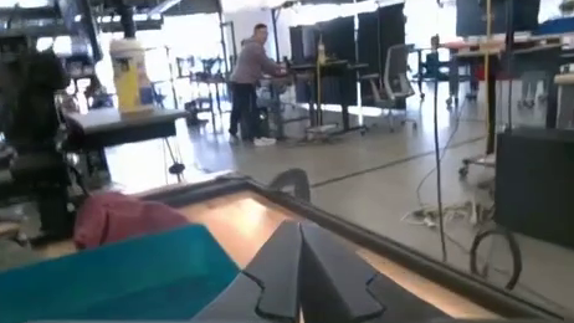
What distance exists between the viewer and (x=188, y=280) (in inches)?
19.07

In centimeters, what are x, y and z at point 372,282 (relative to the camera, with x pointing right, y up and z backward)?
(1.5, -2.1, -7.1)

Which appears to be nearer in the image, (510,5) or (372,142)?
(510,5)

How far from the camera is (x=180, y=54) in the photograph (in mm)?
5013

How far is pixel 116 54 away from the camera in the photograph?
1.131m

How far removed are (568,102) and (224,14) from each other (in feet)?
12.918

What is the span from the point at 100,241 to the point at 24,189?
229 millimetres

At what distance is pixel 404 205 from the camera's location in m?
2.816

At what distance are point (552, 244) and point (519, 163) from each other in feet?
1.516

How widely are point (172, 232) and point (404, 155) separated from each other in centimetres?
368.2

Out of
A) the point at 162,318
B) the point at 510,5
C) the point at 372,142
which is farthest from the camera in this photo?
the point at 372,142

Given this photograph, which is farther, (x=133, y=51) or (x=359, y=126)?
(x=359, y=126)

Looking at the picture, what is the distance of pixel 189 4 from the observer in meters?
5.032

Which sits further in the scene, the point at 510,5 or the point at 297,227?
the point at 510,5

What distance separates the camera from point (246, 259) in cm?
54.4

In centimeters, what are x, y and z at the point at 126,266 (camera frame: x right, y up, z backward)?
(-19.5, -12.7, -47.0)

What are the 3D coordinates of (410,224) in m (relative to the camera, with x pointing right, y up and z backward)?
(0.764, -0.392, -2.531)

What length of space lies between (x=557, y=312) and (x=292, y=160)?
12.253 feet

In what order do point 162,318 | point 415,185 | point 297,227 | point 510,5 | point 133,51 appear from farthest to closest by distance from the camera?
point 415,185 → point 510,5 → point 133,51 → point 162,318 → point 297,227

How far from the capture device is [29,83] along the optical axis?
511mm

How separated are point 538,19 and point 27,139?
9.923 ft

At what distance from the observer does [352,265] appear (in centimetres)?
7.8

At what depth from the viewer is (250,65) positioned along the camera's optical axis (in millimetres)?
4350
